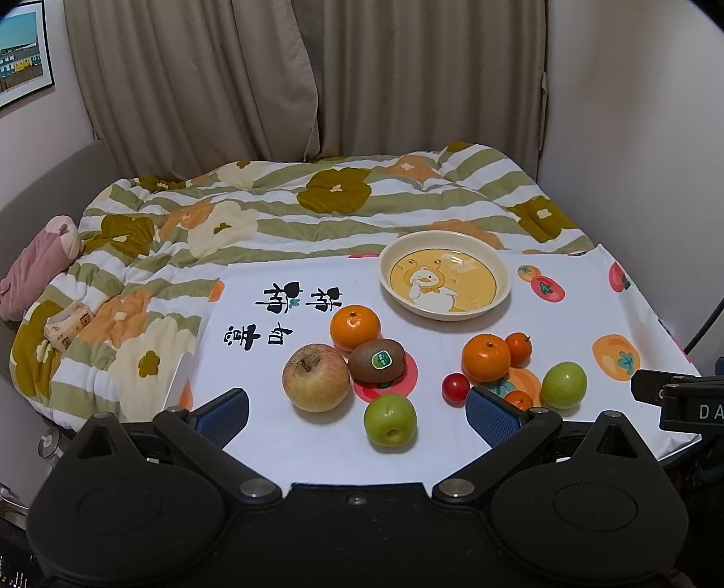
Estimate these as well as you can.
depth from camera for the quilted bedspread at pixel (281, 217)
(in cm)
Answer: 104.7 cm
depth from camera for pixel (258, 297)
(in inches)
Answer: 20.2 in
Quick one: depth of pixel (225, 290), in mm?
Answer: 532 mm
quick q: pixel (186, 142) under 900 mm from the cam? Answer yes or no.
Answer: No
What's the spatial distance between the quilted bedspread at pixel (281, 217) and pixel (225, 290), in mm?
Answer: 583 mm
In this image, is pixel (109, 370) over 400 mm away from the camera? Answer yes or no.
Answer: Yes
